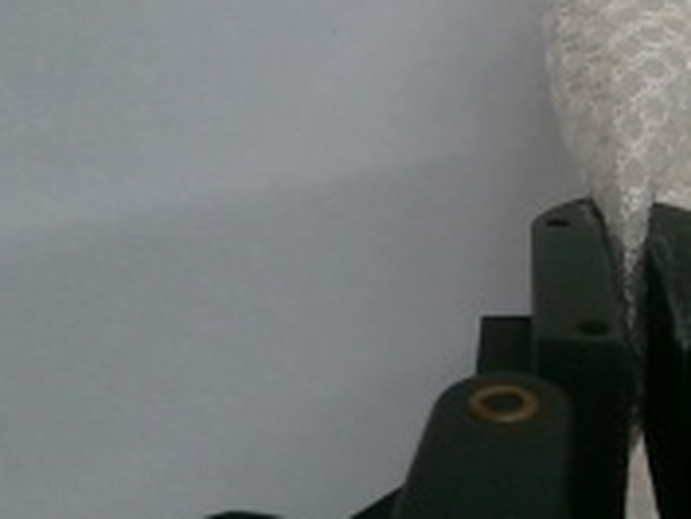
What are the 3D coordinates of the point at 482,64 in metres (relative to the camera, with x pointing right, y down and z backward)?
(0.026, -0.037, -0.160)

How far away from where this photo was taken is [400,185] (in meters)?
0.148

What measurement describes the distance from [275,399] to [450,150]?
0.176 feet

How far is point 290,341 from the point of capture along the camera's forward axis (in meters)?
0.137

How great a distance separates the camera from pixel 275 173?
5.73 inches

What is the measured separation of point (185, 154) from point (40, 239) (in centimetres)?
2.5

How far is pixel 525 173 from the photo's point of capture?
155 mm

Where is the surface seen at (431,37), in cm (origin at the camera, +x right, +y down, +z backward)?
(1.6, -4.2, -16.0)

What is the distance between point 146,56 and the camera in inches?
5.89

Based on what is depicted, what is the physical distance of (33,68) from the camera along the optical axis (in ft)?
0.480

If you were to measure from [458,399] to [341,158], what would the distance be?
79 millimetres

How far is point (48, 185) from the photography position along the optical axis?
140 mm

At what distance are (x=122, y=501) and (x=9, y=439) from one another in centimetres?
1.7

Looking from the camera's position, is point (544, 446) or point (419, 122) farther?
point (419, 122)

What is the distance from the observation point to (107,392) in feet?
0.432

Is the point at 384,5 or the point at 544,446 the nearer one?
the point at 544,446

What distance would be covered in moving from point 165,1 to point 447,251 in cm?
6.4

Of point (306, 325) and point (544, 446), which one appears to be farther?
point (306, 325)

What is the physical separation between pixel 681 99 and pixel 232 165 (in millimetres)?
74

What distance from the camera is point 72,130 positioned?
144mm

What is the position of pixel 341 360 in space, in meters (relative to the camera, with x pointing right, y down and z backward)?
(0.000, 0.016, -0.137)
